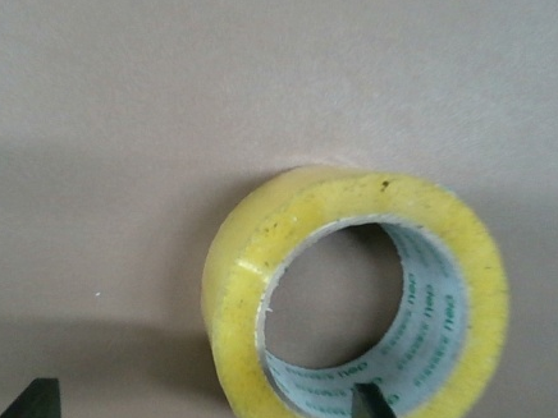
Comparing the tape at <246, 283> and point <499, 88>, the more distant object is point <499, 88>.
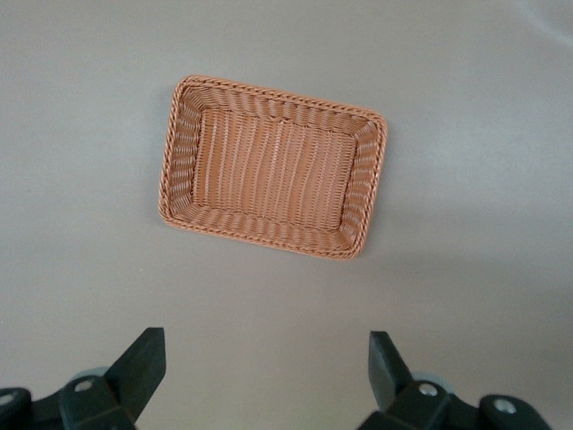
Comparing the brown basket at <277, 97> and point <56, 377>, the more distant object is point <56, 377>.
